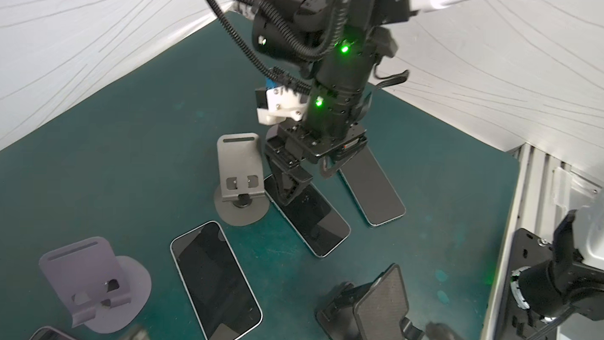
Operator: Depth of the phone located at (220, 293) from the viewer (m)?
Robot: approximately 0.372 m
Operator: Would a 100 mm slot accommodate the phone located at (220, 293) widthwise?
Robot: yes
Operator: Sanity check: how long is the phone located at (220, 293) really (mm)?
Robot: approximately 150 mm
